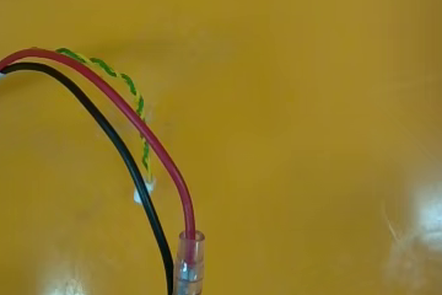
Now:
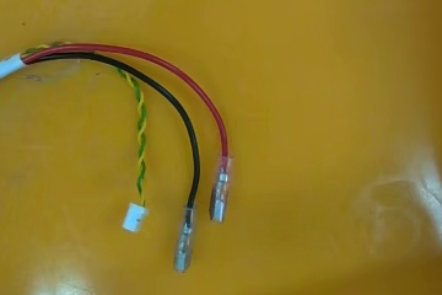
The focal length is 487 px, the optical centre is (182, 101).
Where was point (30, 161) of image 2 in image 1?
[88, 198]
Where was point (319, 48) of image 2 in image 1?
[369, 105]
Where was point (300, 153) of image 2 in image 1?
[343, 199]
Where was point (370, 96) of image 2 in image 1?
[413, 150]
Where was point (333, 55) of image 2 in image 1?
[381, 112]
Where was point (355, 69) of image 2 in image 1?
[401, 125]
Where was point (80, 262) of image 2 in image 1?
[128, 292]
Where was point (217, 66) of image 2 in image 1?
[272, 118]
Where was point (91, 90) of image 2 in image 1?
[151, 135]
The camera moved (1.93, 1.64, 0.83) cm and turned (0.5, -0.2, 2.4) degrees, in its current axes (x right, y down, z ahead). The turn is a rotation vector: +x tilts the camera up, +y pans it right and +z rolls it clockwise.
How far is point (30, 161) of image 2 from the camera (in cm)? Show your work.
In image 1: (88, 198)
Lens distortion: small
Corrected for the turn = (88, 198) rotated by (-0.5, 0.2, -2.4) degrees = (94, 206)
Parallax in x = 94 − 30 = 64 px
Pixels from centre = 94 − 182 = -88 px
Depth = (focal length × move right − pixels from centre × move ahead) / parallax = (487 × 1.93 − (-88) × 0.83) / 64 = (939.91 − (-73.04)) / 64 = 1012.95 / 64 = 15.8 cm
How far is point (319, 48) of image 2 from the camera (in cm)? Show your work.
In image 1: (369, 105)
Lens distortion: small
Corrected for the turn = (369, 105) rotated by (-0.5, 0.2, -2.4) degrees = (371, 101)
Parallax in y = 101 − 48 = 53 px
Pixels from centre = 101 − 101 = 0 px
Depth = (focal length × move down − pixels from centre × move ahead) / parallax = (487 × 1.64 − 0 × 0.83) / 53 = (798.68 − 0) / 53 = 798.68 / 53 = 15.1 cm
